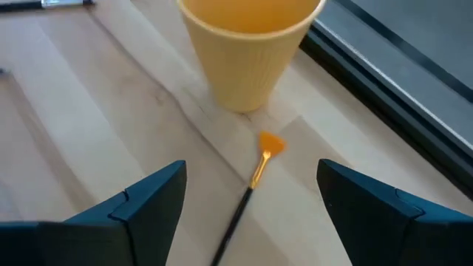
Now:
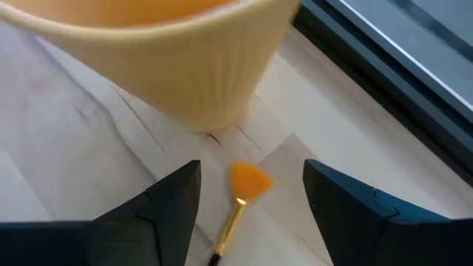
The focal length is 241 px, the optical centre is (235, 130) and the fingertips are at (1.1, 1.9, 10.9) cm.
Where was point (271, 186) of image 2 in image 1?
[287, 148]
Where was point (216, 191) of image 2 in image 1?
[248, 149]
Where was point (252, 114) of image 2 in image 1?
[272, 103]
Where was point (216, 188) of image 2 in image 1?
[248, 147]
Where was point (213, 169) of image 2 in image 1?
[246, 135]
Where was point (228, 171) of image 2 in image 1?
[256, 137]
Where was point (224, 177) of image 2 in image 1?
[253, 141]
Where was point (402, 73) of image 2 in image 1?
[384, 90]
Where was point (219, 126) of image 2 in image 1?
[251, 108]
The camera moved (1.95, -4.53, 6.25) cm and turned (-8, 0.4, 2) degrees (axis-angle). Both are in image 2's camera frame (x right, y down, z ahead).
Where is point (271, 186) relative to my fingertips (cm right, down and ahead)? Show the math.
In image 1: (287, 148)
Lens distortion: small
Corrected for the turn = (287, 148) rotated by (8, -0.4, -2) degrees = (285, 113)
Shift in y = 113 − 186 = -73 px
Pixels from centre = 113 − 130 = -17 px
Depth = (focal length × move down − pixels from centre × move ahead) / shift = (241 × (-4.53) − (-17) × 6.25) / (-73) = (-1091.73 − (-106.25)) / (-73) = -985.48 / (-73) = 13.5 cm
Right of the camera = (x − centre x) × depth / focal length = (271 − 235) × 13.5 / 241 = 2.0 cm
Down from the camera = (y − centre y) × depth / focal length = (186 − 130) × 13.5 / 241 = 3.1 cm
From the fingertips = (right, down, depth) − fingertips = (2.0, 3.1, 13.5) − (1.1, 1.9, 10.9) = (0.9, 1.2, 2.6) cm
Between the fingers? no
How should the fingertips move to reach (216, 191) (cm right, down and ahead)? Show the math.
In image 1: (248, 149)
Lens distortion: small
Corrected for the turn = (248, 149) rotated by (8, -0.4, -2) degrees = (246, 115)
Shift in y = 115 − 191 = -76 px
Pixels from centre = 115 − 130 = -15 px
Depth = (focal length × move down − pixels from centre × move ahead) / shift = (241 × (-4.53) − (-15) × 6.25) / (-76) = (-1091.73 − (-93.75)) / (-76) = -997.98 / (-76) = 13.1 cm
Right of the camera = (x − centre x) × depth / focal length = (216 − 235) × 13.1 / 241 = -1.0 cm
Down from the camera = (y − centre y) × depth / focal length = (191 − 130) × 13.1 / 241 = 3.3 cm
From the fingertips = (right, down, depth) − fingertips = (-1.0, 3.3, 13.1) − (1.1, 1.9, 10.9) = (-2.1, 1.4, 2.2) cm
Between the fingers? no
